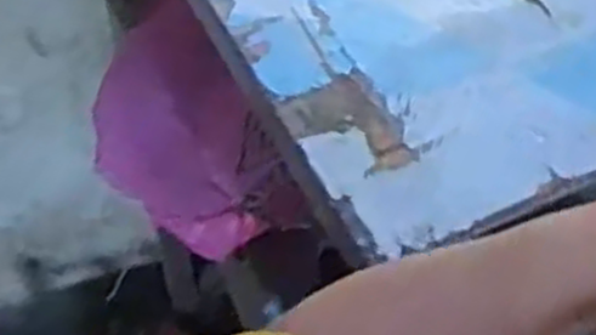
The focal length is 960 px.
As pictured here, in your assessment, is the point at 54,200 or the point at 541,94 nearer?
the point at 541,94

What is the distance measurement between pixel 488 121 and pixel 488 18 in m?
0.11

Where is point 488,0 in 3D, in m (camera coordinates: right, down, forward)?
(0.148, -0.130, 0.728)

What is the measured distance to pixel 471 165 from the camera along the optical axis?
24.67 inches

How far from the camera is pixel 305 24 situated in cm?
71.0

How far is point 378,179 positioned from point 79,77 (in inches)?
32.21

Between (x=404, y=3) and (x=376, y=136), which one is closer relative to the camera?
(x=376, y=136)

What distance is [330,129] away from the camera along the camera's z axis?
0.65 metres

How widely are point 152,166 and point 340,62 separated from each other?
312 millimetres

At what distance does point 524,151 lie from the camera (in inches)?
24.83

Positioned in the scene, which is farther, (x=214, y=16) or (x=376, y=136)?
(x=214, y=16)

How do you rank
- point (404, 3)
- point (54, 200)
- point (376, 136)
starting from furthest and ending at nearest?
point (54, 200)
point (404, 3)
point (376, 136)

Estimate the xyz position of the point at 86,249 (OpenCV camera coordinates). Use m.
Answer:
(-0.324, 0.125, 1.560)

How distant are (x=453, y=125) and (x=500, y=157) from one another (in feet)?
0.14

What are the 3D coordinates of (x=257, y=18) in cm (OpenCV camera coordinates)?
(-2.9, -11.0, 71.0)

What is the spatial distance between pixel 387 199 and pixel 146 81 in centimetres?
41.2

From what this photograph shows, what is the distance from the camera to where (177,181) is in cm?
94.3

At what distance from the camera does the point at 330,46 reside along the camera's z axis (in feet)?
2.29

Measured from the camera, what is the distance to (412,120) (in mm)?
652

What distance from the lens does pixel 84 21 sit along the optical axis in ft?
4.26

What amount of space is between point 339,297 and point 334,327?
1.3cm

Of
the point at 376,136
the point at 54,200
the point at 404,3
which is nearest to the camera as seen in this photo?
the point at 376,136

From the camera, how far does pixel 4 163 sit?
139.1cm
